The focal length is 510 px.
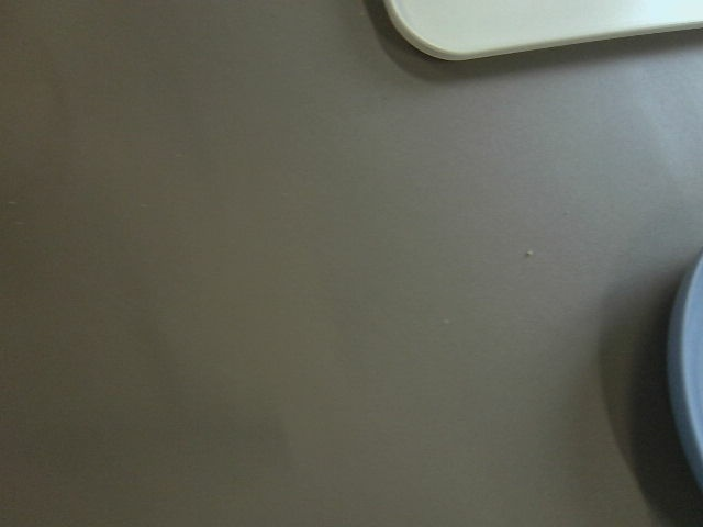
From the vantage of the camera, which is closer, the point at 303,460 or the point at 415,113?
the point at 303,460

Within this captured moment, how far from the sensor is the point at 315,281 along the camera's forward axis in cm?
23.9

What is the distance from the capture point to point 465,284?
0.26 metres

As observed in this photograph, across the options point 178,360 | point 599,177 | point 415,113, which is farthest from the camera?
point 599,177

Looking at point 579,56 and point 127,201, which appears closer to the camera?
point 127,201

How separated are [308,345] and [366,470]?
0.198 feet

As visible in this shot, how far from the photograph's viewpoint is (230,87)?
0.827ft

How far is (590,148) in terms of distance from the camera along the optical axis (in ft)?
0.98

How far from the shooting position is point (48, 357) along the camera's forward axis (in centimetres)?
20.5

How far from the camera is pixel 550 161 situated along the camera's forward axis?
0.29m

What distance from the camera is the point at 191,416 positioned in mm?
213

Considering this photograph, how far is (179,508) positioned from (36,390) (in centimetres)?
7.4

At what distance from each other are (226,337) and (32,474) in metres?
0.09

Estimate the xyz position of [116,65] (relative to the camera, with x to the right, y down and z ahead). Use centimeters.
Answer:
(-11.1, -9.5, 24.1)

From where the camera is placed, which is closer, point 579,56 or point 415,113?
point 415,113

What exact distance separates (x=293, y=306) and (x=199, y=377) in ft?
0.17

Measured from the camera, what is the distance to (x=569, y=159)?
0.29m

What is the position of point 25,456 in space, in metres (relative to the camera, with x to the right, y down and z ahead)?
(-0.125, 0.073, 0.195)

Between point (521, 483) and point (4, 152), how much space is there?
275mm

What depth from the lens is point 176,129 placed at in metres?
0.24

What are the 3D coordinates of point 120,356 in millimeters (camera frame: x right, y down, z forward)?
(-96, 37, 212)

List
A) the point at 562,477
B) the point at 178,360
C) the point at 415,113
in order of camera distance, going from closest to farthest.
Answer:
the point at 178,360
the point at 562,477
the point at 415,113

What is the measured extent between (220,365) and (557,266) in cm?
18.0
